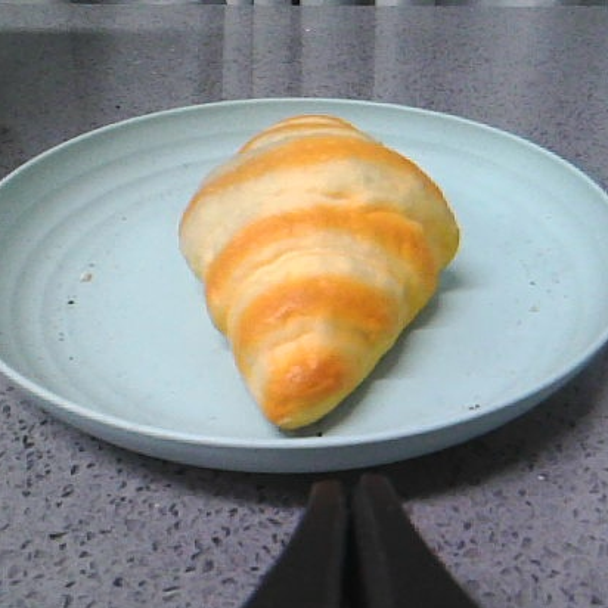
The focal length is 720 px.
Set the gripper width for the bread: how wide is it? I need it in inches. 3.1
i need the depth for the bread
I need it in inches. 7.6
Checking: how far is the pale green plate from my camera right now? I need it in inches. 9.3
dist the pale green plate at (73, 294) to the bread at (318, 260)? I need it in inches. 3.7
